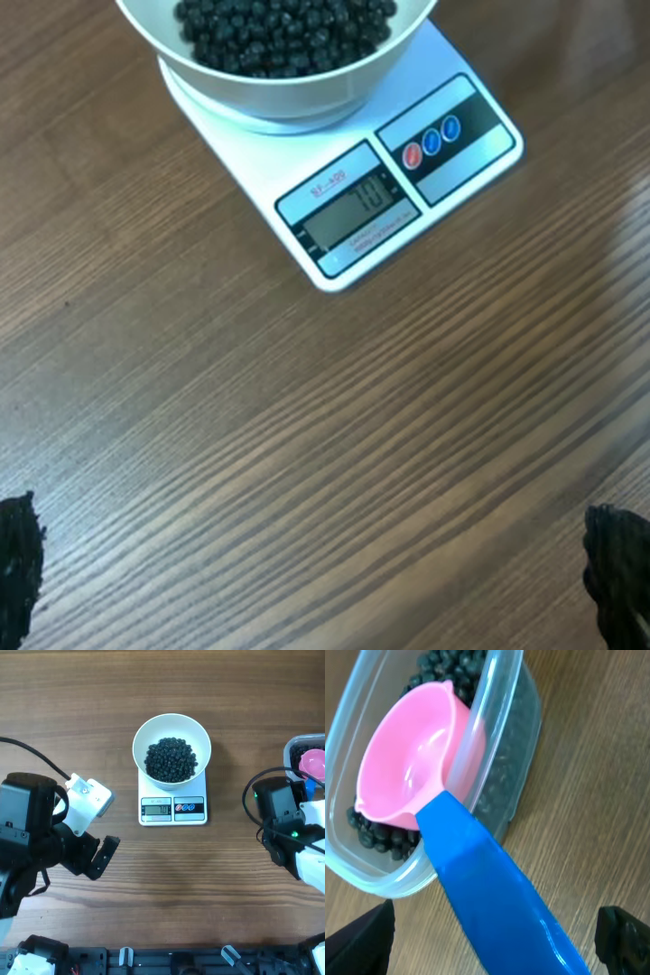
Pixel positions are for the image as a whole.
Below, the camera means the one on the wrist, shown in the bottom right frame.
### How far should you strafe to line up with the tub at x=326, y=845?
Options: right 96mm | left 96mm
left 96mm

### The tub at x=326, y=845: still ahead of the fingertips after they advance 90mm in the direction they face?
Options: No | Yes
No

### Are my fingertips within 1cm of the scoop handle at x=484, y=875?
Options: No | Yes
No

